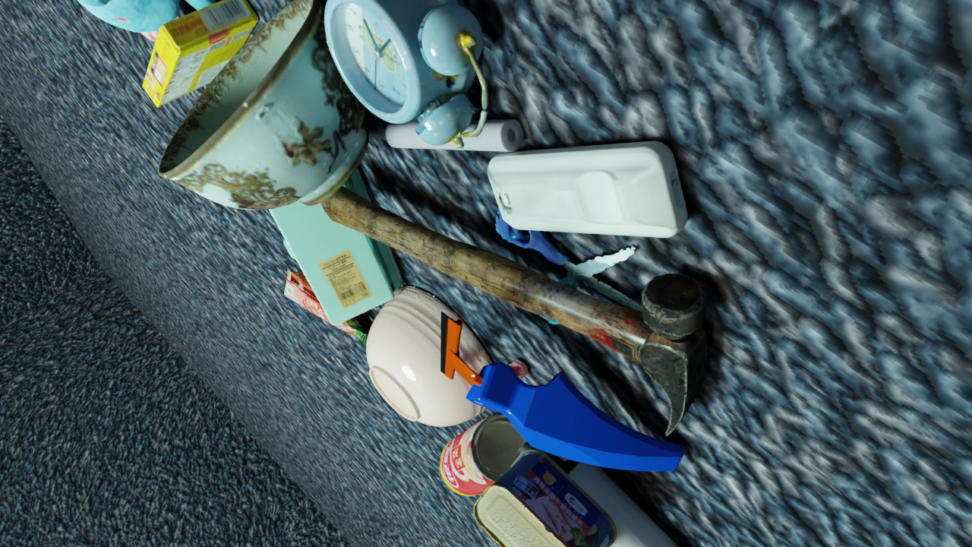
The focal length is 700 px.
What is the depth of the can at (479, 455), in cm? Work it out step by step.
Edge pixels: (446, 484), (513, 427)
Real span ≈ 9.0 cm
Span in the image = √((513 − 446)² + (484 − 427)²) = 88 px
Distance from the camera = focal length × real span / span in the image = 700 × 9.0 / 88 = 71.6 cm
